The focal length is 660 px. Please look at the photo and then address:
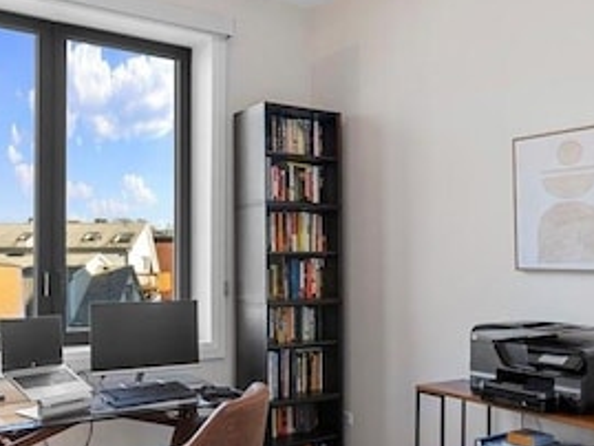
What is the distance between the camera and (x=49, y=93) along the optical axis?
10.8 feet

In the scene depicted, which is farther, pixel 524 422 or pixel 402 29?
pixel 402 29

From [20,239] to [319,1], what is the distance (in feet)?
7.36

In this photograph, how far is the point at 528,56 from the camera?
10.2 ft

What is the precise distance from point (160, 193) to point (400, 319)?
4.94 feet

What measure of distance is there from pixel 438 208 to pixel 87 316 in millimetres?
1897

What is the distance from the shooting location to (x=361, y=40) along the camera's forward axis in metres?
3.86

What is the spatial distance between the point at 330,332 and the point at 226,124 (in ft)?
4.34

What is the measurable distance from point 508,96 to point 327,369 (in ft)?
5.57

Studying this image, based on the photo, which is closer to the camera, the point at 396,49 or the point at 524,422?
the point at 524,422

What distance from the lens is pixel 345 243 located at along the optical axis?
3.88 metres

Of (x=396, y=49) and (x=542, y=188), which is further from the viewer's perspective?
(x=396, y=49)

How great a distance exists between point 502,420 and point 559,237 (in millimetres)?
871

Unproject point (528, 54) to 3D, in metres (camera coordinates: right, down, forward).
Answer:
(0.97, -0.72, 3.10)

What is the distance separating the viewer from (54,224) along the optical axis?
3.26 meters

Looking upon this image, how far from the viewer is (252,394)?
2.37 meters

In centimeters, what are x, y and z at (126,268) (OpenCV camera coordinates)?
(-96, 26, 357)

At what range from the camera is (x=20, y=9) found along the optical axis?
3.15 metres

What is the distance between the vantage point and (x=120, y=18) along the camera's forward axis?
3348 millimetres

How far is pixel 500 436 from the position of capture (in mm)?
2804

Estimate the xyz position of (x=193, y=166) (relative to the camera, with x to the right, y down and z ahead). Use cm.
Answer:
(-62, -32, 380)
